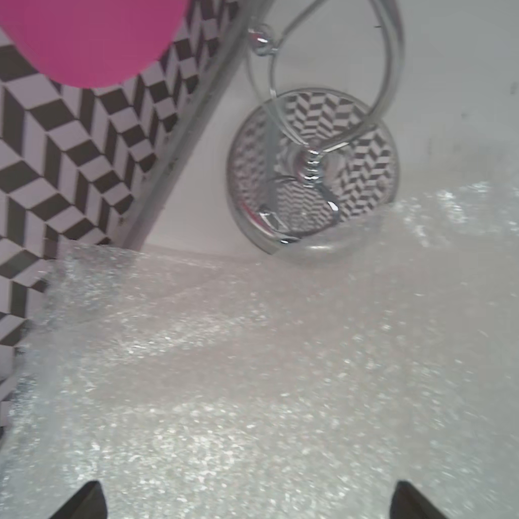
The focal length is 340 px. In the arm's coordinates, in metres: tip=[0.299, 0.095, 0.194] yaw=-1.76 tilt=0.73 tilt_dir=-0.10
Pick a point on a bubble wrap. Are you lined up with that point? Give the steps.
Bubble wrap: at (248, 393)
Going straight down, the gripper lands at: (232, 418)
Error right in the image ≈ 0.013 m
Error up in the image ≈ 0.018 m
Image right, in the arm's axes = (cos(yaw), sin(yaw)) = (cos(-1.76), sin(-1.76)) = (-0.188, -0.982)
Image up, in the arm's axes = (-sin(yaw), cos(yaw)) = (0.982, -0.188)
Move = error right × image right + error up × image up = 0.013 × (-0.188, -0.982) + 0.018 × (0.982, -0.188) = (0.015, -0.016) m
Target = tip + move = (0.299, 0.095) + (0.015, -0.016) = (0.314, 0.079) m
Distance to move = √(0.015² + (-0.016)²) = 0.022 m
Lined up (within 0.02 m)? 0.022 ≥ 0.02, so no
